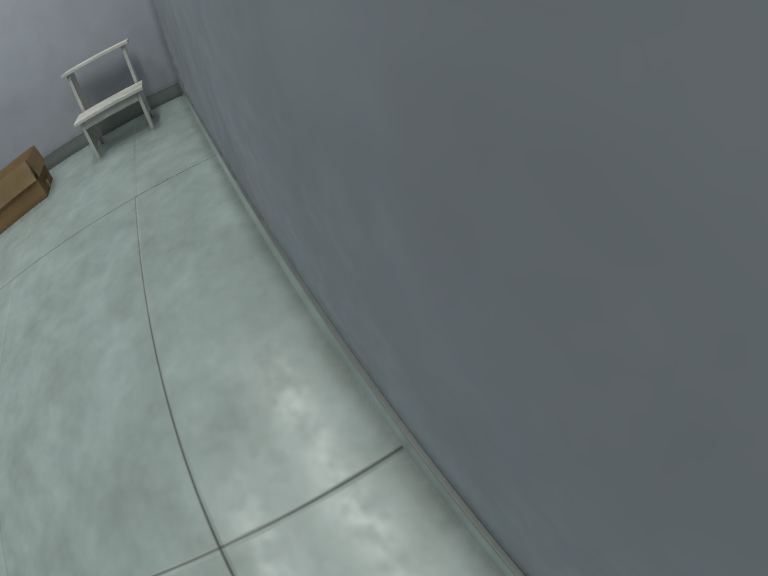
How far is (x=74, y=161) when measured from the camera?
158.9 cm

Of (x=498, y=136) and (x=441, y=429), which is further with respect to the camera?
(x=441, y=429)

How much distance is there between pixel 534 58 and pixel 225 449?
0.665 metres

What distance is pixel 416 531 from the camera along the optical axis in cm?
46.4

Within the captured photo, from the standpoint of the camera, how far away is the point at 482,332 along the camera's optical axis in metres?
0.171

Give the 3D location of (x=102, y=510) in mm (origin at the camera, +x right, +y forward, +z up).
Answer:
(-523, 480, -414)

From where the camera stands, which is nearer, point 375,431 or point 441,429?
point 441,429

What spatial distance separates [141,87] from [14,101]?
3.192ft

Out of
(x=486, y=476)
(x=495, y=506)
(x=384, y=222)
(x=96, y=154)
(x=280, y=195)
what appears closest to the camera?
(x=384, y=222)

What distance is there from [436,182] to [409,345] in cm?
16.5

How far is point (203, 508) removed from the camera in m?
0.497

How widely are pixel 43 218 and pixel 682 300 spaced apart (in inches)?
79.33

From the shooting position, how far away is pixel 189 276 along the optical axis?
84.3cm

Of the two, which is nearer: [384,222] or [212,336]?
[384,222]

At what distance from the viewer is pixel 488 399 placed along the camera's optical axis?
0.661 feet

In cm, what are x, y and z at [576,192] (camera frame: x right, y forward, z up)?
(4.9, 8.7, 2.5)

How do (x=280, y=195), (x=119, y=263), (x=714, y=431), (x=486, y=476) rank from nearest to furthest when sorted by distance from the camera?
(x=714, y=431) → (x=486, y=476) → (x=280, y=195) → (x=119, y=263)

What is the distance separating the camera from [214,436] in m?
0.581

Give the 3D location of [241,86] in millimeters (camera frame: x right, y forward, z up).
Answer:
(-163, 369, 230)

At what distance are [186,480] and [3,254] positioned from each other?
1590 mm

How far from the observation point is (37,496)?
1.570ft

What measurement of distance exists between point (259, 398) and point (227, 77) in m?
0.517

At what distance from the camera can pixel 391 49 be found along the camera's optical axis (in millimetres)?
120
